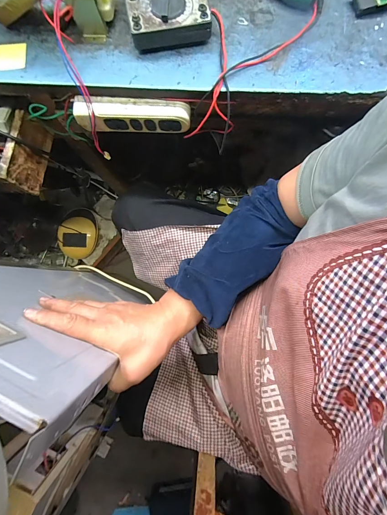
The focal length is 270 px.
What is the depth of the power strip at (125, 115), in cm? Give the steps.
Edges: (72, 114), (191, 116)
Physical size ≈ 18.2 cm
Size in pixels = √((191 - 72)² + (116 - 114)²) = 119 px
Depth = focal length · physical size / size in pixels = 270 · 18.2 / 119 = 41.3 cm
